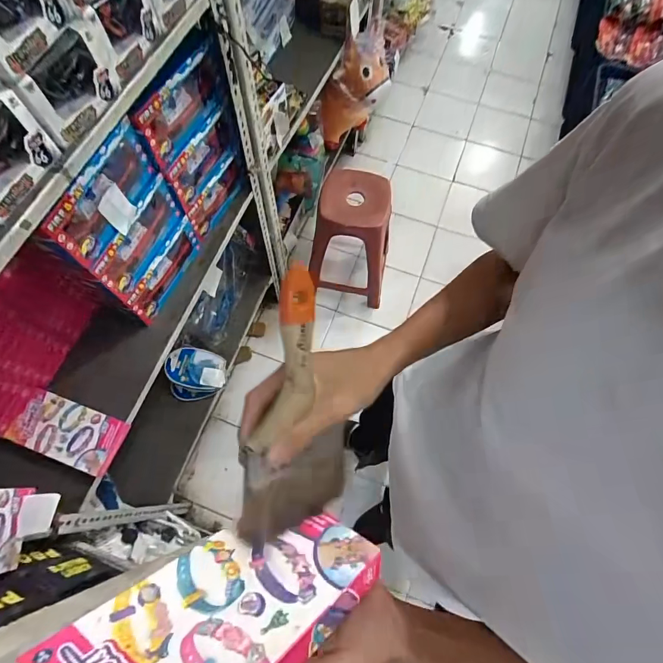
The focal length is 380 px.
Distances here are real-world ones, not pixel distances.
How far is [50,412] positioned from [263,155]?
77.0 cm

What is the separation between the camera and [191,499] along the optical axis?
136.2 cm

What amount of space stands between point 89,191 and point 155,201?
0.475 ft

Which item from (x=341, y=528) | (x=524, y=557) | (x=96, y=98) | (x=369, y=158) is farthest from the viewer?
(x=369, y=158)

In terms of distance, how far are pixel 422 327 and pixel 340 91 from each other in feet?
4.450

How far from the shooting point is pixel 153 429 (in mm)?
1278

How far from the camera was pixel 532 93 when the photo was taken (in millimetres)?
2253

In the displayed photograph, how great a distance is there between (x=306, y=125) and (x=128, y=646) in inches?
62.57

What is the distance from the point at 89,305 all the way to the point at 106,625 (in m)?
0.741

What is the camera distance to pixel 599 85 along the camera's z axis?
178.8 centimetres

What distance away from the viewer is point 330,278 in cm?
187.4

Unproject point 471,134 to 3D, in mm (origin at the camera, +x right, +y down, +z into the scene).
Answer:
(763, -1074, 2084)

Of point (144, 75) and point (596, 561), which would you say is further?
point (144, 75)

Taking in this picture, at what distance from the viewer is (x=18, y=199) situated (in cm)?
44.8

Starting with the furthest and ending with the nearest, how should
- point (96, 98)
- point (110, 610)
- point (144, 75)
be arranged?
point (144, 75), point (96, 98), point (110, 610)

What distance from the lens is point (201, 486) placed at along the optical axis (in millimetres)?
1395

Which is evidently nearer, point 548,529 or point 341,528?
point 548,529

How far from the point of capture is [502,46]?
2.251m

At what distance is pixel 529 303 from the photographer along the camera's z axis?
28.2 centimetres

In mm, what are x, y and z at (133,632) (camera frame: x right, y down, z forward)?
(-122, 185, 236)

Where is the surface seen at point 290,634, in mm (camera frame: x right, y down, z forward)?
(-26, 188, 238)

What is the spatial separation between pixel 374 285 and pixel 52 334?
3.865 feet

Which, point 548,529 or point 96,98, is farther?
point 96,98
